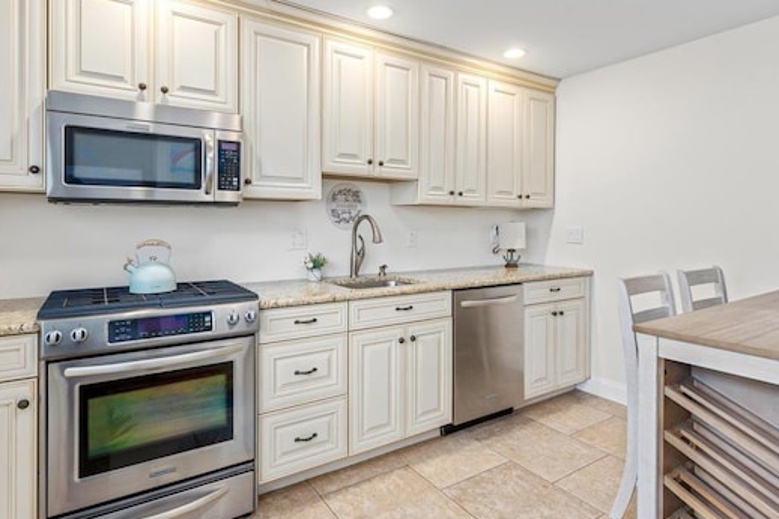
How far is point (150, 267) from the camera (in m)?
2.01
